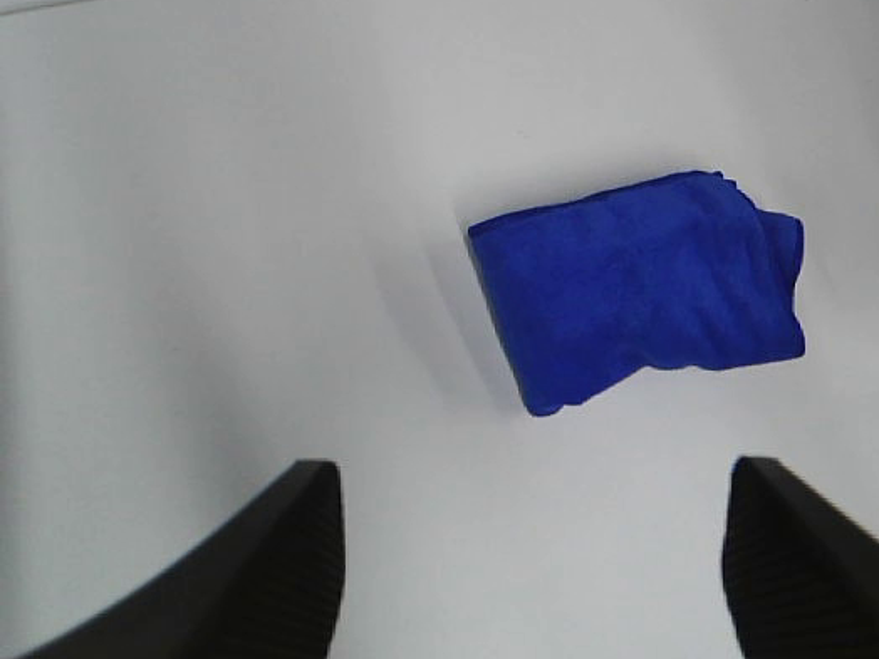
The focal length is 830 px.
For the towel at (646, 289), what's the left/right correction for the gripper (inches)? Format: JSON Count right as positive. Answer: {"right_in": 2.5}
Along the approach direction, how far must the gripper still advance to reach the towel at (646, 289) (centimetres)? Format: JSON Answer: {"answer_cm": 29.7}
